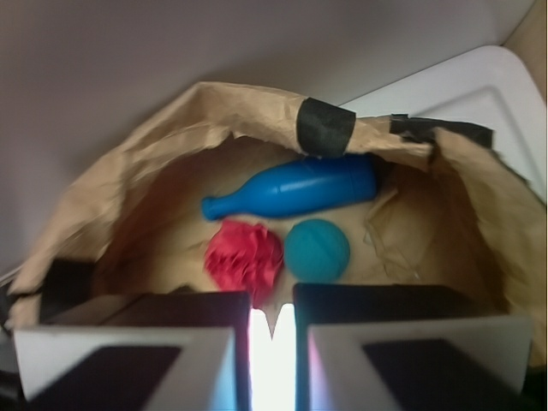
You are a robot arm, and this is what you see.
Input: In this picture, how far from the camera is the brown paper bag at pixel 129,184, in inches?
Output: Its depth is about 4.9 in.
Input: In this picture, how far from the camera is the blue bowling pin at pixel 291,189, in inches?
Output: Its depth is about 6.7 in.
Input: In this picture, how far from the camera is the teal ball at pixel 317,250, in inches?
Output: Its depth is about 6.5 in.
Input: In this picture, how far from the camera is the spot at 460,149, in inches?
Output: Its depth is about 2.8 in.
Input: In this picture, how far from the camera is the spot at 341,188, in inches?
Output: Its depth is about 6.6 in.
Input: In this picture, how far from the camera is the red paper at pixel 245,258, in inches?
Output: Its depth is about 6.6 in.
